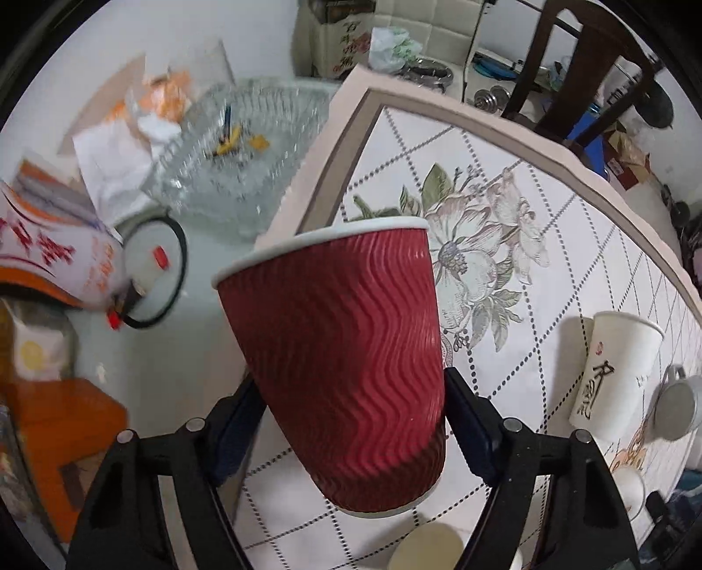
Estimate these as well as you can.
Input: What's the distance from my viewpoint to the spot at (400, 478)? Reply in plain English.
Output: 8.0 centimeters or so.
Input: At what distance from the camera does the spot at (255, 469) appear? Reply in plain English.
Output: Somewhere near 14.8 centimeters.
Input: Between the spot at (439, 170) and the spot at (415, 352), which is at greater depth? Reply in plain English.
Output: The spot at (439, 170) is the farther one.
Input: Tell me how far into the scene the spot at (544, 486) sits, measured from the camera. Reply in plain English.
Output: Looks like 14.1 centimeters.
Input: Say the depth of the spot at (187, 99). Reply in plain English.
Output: About 16.2 centimeters.
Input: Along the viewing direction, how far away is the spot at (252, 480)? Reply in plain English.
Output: Roughly 14.7 centimeters.
